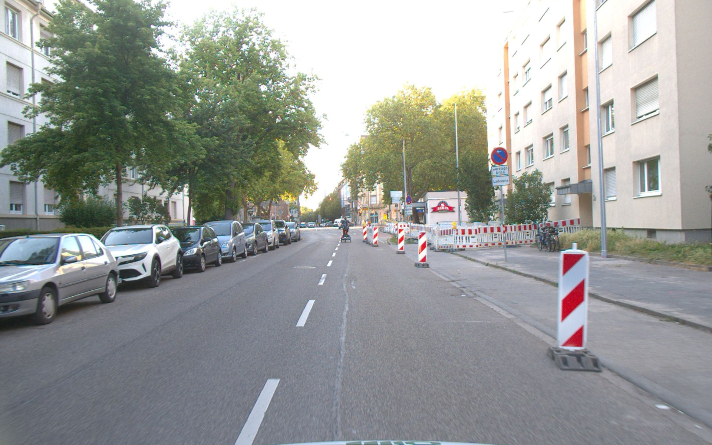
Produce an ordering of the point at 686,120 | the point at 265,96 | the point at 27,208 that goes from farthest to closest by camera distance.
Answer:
the point at 265,96 → the point at 27,208 → the point at 686,120

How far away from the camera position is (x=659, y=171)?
72.1 ft

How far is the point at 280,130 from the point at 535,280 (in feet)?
109

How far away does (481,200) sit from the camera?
140 ft

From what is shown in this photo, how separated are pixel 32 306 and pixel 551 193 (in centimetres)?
3014

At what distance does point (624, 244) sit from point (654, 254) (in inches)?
142

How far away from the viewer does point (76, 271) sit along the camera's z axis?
1054 centimetres

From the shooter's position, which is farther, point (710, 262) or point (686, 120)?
point (686, 120)

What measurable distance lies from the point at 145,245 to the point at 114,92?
896 centimetres

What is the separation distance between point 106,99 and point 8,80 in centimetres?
1403

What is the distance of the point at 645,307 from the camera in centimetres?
962

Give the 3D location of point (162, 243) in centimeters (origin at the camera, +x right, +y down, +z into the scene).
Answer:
(-528, 62, 1590)

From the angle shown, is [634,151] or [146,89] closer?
[146,89]

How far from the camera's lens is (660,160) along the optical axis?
21839 millimetres

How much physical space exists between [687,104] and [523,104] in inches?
897

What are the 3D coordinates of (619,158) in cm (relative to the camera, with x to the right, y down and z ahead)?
(1086, -244, 2529)

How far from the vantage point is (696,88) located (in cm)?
1995

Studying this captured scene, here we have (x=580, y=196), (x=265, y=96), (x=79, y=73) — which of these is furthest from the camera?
(x=265, y=96)

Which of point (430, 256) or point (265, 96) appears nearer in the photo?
point (430, 256)

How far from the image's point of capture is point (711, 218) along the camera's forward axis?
19922mm

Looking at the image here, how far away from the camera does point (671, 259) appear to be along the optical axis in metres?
16.2

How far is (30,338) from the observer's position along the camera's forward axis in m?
8.15

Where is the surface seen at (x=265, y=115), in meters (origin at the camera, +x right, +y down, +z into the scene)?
(-7.22, -7.36, 44.81)
